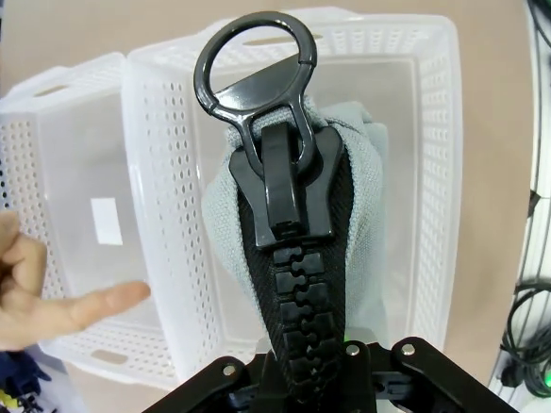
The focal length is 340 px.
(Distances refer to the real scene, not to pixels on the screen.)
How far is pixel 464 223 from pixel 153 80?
0.899ft

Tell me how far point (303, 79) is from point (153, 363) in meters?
0.32

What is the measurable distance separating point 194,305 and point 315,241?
0.23 m

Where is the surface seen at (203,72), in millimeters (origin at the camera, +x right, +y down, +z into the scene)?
(-23, -43, 102)

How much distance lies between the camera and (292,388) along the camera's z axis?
86 mm

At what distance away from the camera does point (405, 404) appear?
0.10 meters

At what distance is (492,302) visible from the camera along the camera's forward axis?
269 millimetres

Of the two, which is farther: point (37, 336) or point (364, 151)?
point (37, 336)

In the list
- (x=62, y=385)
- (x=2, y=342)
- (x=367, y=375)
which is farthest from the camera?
(x=62, y=385)

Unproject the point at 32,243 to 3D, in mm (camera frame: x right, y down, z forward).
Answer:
(-145, 21, 168)

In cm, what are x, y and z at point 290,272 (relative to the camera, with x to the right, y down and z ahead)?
(0.4, 1.8, 8.9)

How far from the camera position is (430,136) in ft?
0.73

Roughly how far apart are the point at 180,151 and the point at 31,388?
322.1 cm

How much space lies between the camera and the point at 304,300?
88mm

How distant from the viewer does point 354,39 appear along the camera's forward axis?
0.20 m

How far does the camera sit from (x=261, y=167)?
96 mm

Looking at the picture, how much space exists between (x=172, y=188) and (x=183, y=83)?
9.0cm

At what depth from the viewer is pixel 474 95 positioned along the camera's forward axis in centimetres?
23.1

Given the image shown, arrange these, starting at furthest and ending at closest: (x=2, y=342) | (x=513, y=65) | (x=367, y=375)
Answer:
(x=513, y=65)
(x=2, y=342)
(x=367, y=375)

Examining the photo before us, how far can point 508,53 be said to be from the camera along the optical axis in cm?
21.4

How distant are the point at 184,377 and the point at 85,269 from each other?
18.7 cm

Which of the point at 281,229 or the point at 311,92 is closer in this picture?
the point at 281,229

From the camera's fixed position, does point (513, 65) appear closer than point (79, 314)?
No
